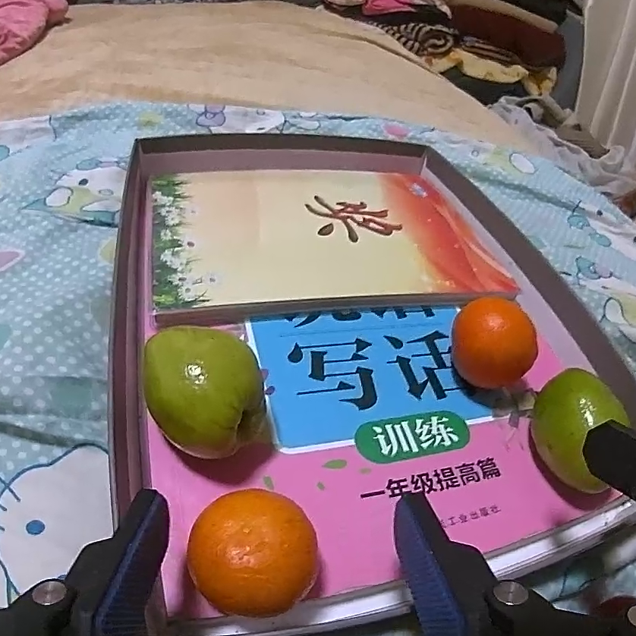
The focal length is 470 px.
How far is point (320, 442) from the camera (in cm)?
17.7
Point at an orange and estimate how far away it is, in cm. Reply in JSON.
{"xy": [252, 552], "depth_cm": 11.7}
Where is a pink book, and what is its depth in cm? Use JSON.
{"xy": [341, 506], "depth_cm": 16.0}
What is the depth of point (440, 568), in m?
0.08
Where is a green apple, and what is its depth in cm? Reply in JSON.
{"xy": [205, 392], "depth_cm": 14.5}
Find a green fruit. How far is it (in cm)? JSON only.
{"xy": [573, 430], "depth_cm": 15.6}
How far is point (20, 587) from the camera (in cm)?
12.5
